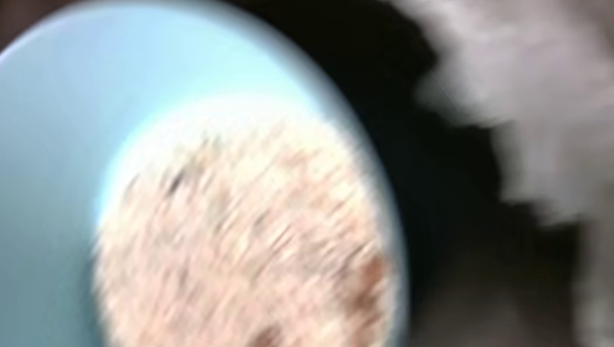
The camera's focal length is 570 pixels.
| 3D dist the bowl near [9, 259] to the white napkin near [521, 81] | 14.1 cm |
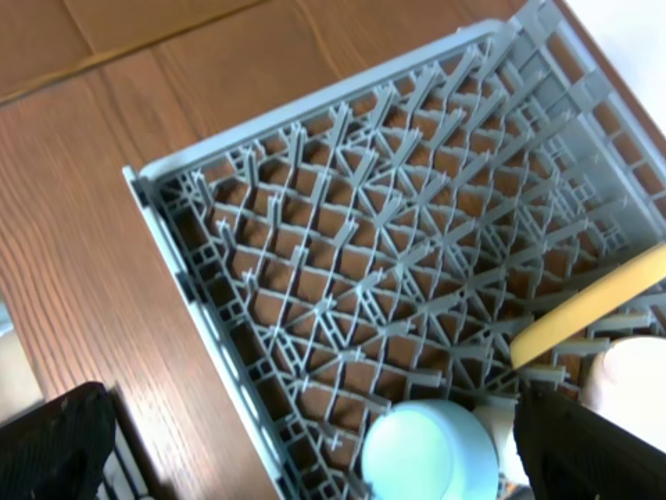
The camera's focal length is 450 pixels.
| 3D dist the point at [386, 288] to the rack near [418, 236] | 7.2 cm |
